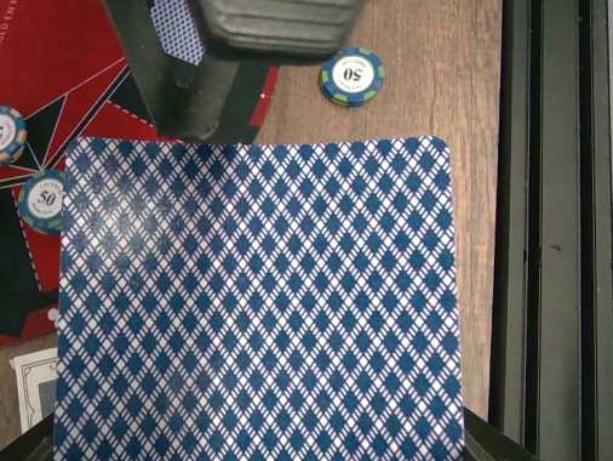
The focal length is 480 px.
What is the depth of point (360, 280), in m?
0.071
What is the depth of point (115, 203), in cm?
7.3
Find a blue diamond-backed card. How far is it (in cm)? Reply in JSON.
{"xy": [258, 345], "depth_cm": 6.9}
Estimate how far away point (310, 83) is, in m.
0.315
